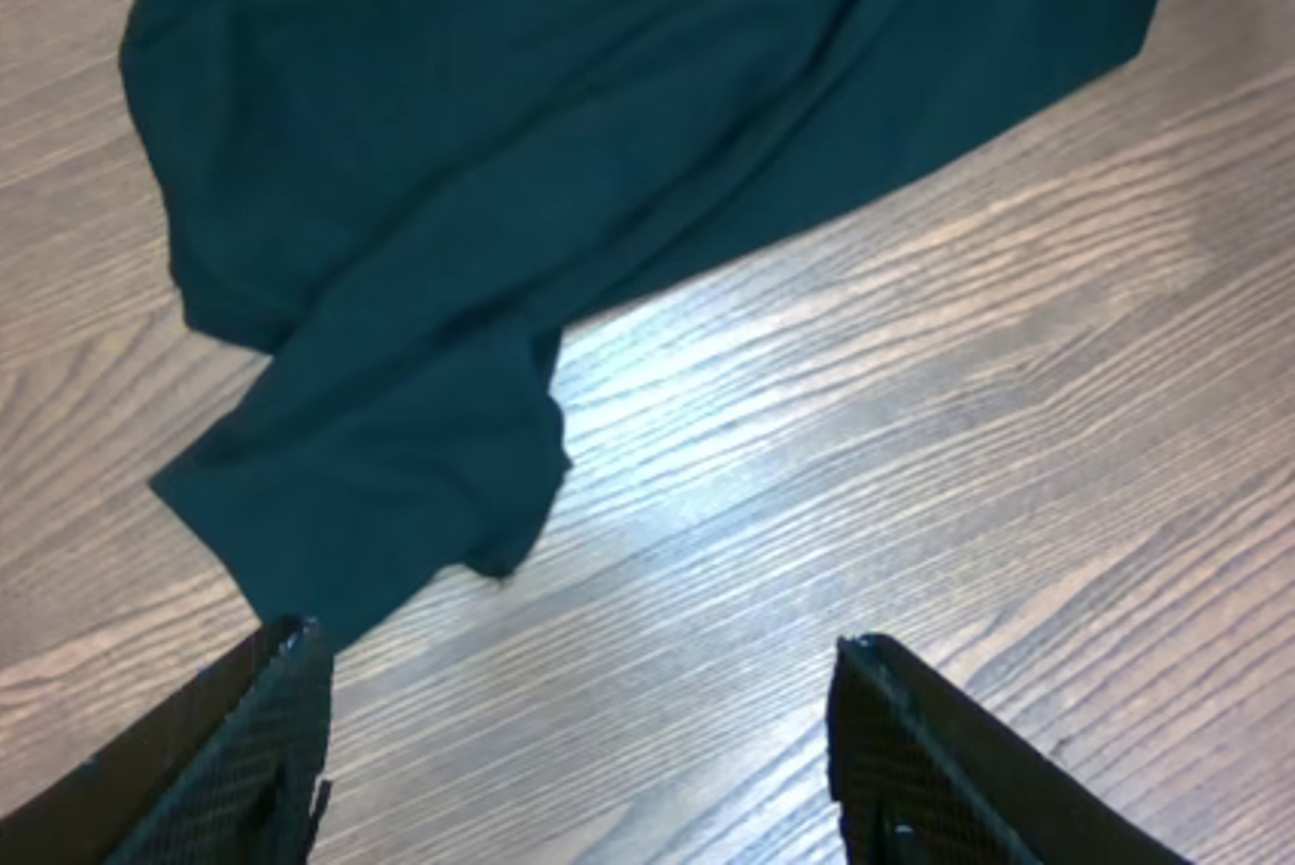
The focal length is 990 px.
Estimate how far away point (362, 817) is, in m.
0.408
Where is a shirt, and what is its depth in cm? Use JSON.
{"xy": [617, 135], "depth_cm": 47.1}
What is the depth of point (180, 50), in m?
0.480
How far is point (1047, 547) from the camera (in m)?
0.435
